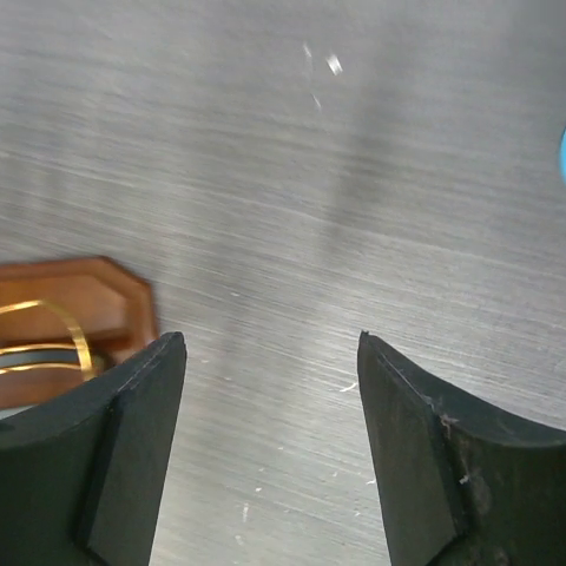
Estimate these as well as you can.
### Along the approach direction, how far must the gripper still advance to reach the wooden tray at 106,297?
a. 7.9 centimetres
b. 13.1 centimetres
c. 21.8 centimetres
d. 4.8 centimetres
b. 13.1 centimetres

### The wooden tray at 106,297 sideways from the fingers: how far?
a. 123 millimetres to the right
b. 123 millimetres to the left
b. 123 millimetres to the left

